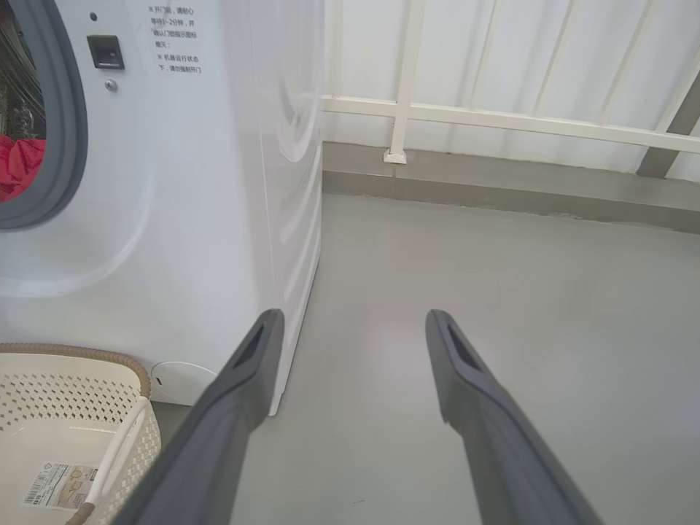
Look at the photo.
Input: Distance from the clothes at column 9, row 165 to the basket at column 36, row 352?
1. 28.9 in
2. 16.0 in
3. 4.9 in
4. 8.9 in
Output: 4
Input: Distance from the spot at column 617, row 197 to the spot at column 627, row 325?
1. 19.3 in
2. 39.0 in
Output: 1
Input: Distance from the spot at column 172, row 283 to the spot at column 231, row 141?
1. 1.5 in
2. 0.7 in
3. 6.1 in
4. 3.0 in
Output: 3
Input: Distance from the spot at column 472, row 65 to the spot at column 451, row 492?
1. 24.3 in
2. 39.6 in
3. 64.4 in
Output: 2
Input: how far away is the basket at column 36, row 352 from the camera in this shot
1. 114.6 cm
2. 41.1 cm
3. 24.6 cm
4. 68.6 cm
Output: 2
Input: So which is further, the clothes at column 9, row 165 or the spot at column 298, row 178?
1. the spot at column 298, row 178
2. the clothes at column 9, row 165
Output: 1
